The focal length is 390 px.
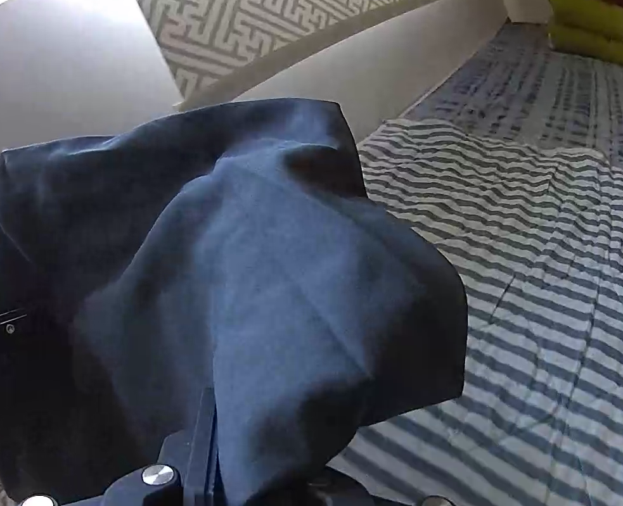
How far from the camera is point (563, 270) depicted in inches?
13.67

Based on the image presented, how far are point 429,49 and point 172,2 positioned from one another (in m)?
0.716

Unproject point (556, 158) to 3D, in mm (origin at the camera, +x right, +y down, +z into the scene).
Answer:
(372, -148, 490)

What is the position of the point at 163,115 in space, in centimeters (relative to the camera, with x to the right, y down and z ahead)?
(-16.5, -16.5, 41.3)

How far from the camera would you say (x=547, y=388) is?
0.871 feet

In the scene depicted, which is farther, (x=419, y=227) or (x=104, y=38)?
(x=419, y=227)

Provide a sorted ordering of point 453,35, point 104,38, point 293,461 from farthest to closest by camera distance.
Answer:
1. point 453,35
2. point 104,38
3. point 293,461

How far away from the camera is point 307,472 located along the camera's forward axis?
0.229 feet

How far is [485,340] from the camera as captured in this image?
0.321 metres

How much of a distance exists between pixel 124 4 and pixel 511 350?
0.521 m

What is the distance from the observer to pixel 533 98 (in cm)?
67.5

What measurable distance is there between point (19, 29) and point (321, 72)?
1.513 feet

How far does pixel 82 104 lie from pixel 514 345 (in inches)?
18.89

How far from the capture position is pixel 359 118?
70.9cm

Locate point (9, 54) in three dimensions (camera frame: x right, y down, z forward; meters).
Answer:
(-0.279, -0.210, 0.262)

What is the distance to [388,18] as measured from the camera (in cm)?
67.7

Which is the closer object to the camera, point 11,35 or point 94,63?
point 11,35

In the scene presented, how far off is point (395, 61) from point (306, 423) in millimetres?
850

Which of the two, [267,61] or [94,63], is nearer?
[94,63]

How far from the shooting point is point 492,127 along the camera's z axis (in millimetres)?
607

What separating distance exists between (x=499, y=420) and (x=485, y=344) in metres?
0.073

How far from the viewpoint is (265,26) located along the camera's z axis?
47.6cm

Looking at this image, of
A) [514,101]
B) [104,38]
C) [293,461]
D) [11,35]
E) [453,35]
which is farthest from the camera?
[453,35]
